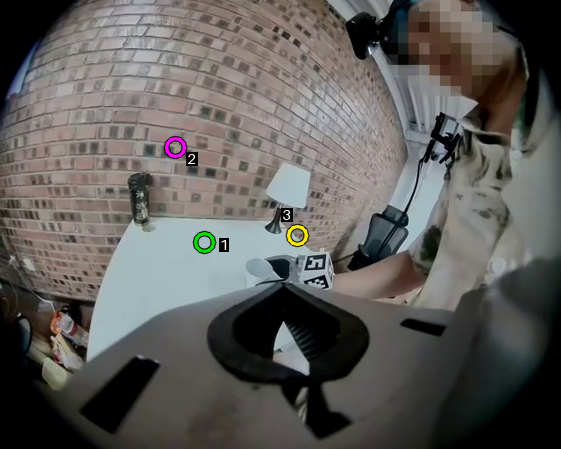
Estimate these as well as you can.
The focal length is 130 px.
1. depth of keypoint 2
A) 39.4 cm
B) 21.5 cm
A
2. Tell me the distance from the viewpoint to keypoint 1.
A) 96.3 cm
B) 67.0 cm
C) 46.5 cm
C
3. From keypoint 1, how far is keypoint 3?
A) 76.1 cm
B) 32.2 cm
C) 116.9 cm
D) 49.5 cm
A
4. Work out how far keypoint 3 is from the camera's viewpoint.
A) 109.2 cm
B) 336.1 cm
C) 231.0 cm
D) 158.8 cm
A
